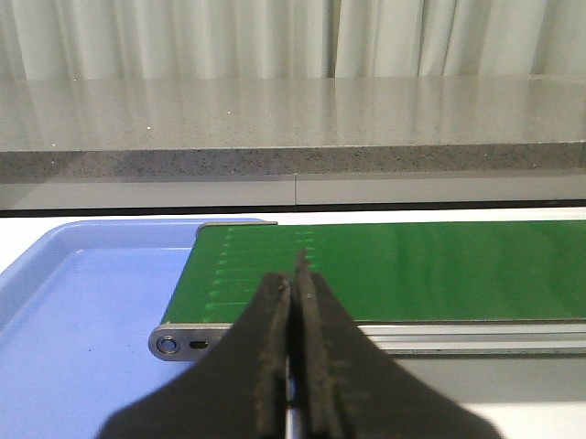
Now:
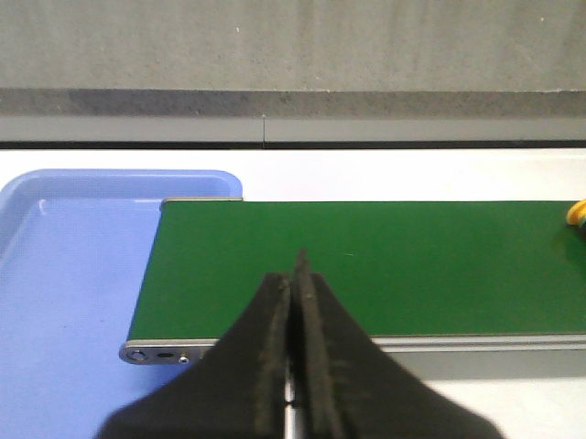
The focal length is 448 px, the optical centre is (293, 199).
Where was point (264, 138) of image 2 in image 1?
[296, 201]
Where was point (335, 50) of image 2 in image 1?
[360, 123]
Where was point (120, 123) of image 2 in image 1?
[160, 185]
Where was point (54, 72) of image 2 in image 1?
[105, 142]
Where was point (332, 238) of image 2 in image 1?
[372, 251]
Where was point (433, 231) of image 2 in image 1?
[479, 245]
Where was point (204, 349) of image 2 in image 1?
hidden
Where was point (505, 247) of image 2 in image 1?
[560, 255]
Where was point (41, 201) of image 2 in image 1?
[79, 251]
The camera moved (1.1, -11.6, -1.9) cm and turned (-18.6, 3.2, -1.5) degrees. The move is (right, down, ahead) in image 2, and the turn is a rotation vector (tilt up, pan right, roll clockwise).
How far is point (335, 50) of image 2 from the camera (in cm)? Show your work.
Match in image 1: (360, 123)
Lens distortion: small
Without the rotation = (360, 123) rotated by (18.6, -3.2, 1.5) degrees = (345, -38)
Disparity in y = -38 − 50 = -88 px
Pixels from centre = -38 − 199 = -237 px
Depth = (focal length × move down − pixels from centre × move ahead) / disparity = (448 × (-11.6) − (-237) × (-1.9)) / (-88) = (-5196.8 − 450.3) / (-88) = -5647.1 / (-88) = 64.2 cm
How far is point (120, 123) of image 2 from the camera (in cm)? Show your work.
Match in image 1: (160, 185)
Lens distortion: small
Without the rotation = (160, 185) rotated by (18.6, -3.2, 1.5) degrees = (124, 26)
Disparity in y = 26 − 123 = -97 px
Pixels from centre = 26 − 199 = -173 px
Depth = (focal length × move down − pixels from centre × move ahead) / disparity = (448 × (-11.6) − (-173) × (-1.9)) / (-97) = (-5196.8 − 328.7) / (-97) = -5525.5 / (-97) = 57.0 cm
